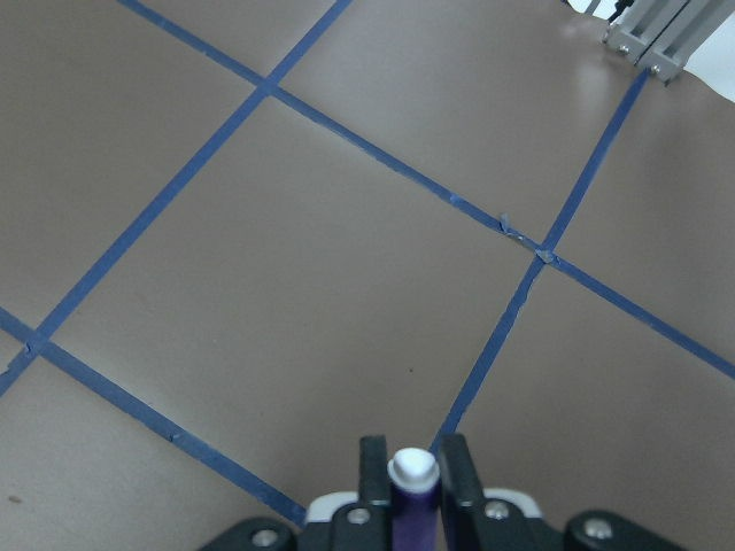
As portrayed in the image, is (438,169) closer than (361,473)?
No

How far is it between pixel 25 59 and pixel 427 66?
0.294 m

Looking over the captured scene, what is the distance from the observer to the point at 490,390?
13.65 inches

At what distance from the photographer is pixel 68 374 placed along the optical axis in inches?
12.24

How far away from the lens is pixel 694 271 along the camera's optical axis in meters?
0.399

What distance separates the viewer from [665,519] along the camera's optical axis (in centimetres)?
33.6

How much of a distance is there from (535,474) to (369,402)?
11.4cm

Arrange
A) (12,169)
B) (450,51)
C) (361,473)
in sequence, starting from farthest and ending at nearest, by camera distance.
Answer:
1. (450,51)
2. (12,169)
3. (361,473)

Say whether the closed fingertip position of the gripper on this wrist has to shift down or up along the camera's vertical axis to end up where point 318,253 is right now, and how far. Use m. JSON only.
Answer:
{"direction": "up", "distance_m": 0.073}

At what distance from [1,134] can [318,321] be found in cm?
24.6

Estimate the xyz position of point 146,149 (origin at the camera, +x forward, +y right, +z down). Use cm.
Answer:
(36.4, -15.5, -8.6)

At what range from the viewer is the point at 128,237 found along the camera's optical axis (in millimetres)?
342

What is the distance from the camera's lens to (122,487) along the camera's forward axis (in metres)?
0.296

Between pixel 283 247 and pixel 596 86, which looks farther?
pixel 596 86

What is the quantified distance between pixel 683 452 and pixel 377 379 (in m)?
0.211

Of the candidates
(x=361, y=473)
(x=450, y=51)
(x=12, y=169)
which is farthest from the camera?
(x=450, y=51)

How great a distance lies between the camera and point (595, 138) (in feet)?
1.398

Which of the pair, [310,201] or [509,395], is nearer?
[509,395]

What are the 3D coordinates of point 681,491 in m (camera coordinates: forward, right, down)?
(0.344, 0.201, 0.142)

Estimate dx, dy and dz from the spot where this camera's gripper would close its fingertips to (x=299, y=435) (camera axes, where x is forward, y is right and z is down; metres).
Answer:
(0.159, -0.056, 0.039)

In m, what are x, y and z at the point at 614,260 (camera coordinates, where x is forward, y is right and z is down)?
(0.392, 0.179, -0.011)

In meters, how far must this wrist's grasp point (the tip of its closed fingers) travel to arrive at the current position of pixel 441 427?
0.180

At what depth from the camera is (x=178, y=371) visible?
1.053 feet

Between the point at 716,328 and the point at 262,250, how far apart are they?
33.0 cm

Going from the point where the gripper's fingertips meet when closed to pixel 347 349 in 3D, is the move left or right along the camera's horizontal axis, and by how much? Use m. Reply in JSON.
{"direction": "left", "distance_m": 0.028}

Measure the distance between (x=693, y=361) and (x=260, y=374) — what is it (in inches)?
11.82

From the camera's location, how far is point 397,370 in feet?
1.121
